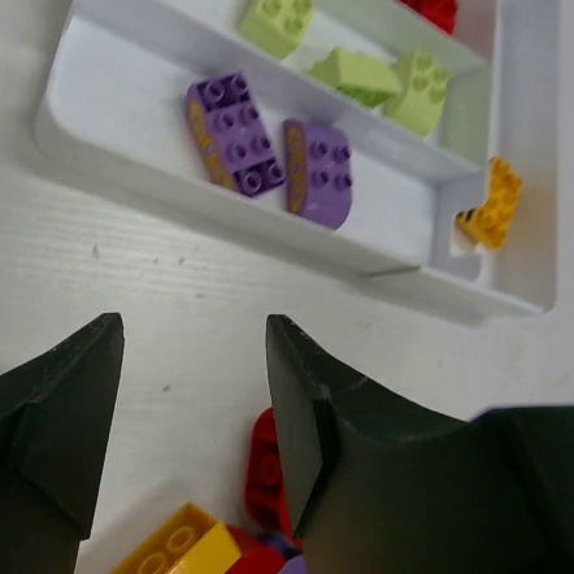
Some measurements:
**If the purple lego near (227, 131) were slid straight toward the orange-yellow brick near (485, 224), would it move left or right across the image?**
right

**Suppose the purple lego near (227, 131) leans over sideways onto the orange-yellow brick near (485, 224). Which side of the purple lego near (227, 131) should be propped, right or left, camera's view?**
right

